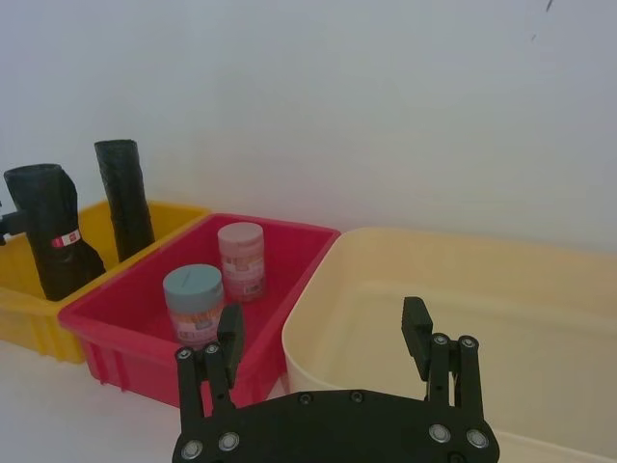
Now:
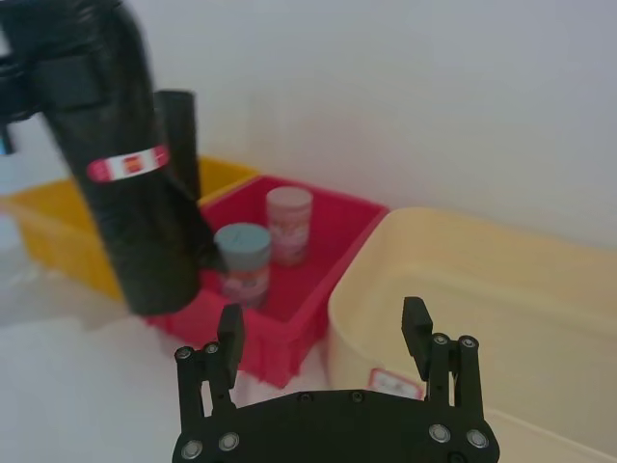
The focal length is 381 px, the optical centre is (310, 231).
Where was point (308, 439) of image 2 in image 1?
on the gripper
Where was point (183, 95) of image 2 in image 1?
[124, 144]
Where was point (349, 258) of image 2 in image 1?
[302, 286]
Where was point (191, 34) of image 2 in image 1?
[127, 84]
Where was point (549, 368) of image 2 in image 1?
[507, 366]
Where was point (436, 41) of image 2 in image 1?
[360, 71]
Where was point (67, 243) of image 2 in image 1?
[6, 309]
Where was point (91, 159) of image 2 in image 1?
moved
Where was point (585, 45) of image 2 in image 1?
[489, 65]
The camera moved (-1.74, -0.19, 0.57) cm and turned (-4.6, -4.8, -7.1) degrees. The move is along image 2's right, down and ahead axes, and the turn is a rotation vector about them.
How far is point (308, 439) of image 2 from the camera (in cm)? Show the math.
Same point in image 1: it moves with the camera, so can't triangulate
Depth by eye ≈ 10.0 cm
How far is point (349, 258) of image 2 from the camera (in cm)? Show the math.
Same point in image 1: (302, 286)
Lens distortion: small
Corrected for the turn = (302, 286) rotated by (4.6, 4.8, 7.1) degrees = (329, 256)
Shift in x = 329 − 349 = -20 px
Pixels from centre = 329 − 310 = 19 px
Depth = (focal length × move right − pixels from centre × move ahead) / shift = (381 × (-1.74) − 19 × 0.57) / (-20) = (-662.94 − 10.83) / (-20) = -673.77 / (-20) = 33.7 cm
